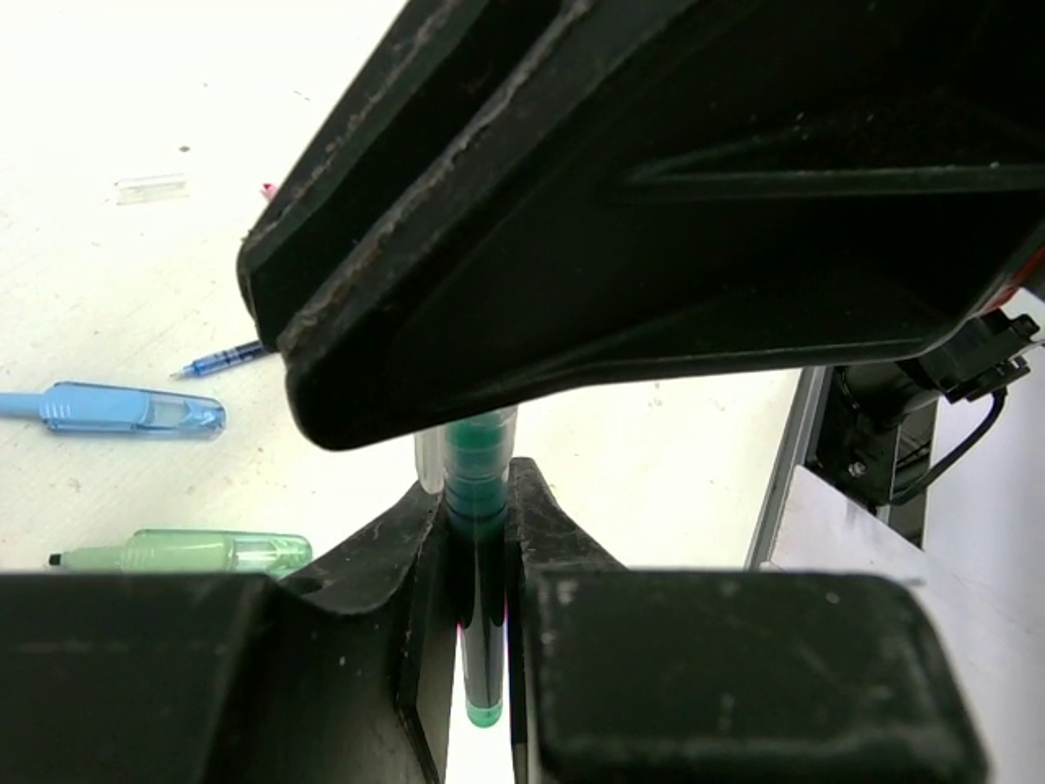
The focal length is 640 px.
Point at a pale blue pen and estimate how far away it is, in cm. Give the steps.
Pixel: (128, 409)
Endpoints: (112, 435), (114, 386)
Size in pixels = sqrt((114 - 112)^2 + (435 - 386)^2) = 49 px
True size: about 2.6 cm
Depth = focal length * true size / size in pixels = 640 * 2.6 / 49 = 34.0 cm
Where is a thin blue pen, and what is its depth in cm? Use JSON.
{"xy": [226, 356], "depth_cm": 37.7}
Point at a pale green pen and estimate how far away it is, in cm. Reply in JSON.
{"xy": [204, 552], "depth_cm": 31.3}
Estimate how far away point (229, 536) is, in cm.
32.3
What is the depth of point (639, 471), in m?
0.43
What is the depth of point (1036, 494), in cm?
56.2
